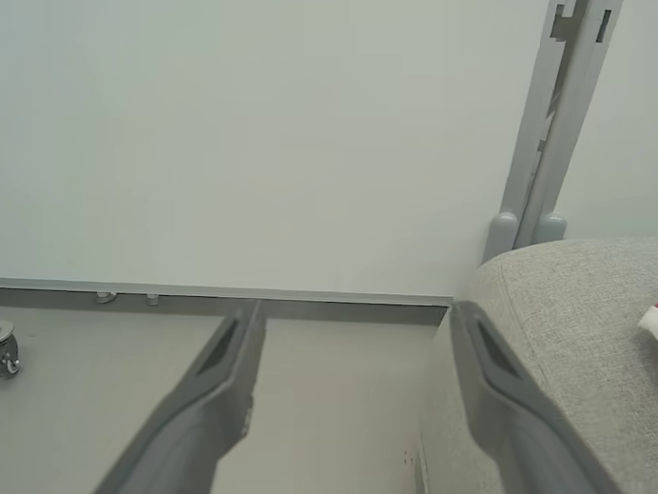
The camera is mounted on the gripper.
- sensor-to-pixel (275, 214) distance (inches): 27.3
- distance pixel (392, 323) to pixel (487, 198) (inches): 10.9
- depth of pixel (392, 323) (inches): 32.1
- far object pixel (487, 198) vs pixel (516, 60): pixel (487, 198)
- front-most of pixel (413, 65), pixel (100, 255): pixel (413, 65)
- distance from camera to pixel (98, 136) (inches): 25.4
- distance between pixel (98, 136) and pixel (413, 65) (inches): 16.8
